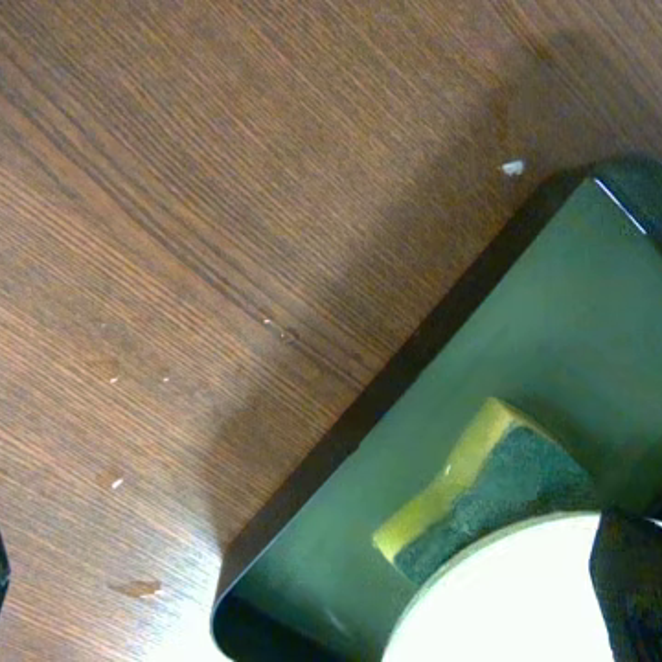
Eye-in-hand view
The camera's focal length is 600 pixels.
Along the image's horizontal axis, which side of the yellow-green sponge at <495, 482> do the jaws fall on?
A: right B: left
B: left
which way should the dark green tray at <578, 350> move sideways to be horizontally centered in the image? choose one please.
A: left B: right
A: left
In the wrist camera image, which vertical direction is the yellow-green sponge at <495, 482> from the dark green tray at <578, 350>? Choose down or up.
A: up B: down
B: down
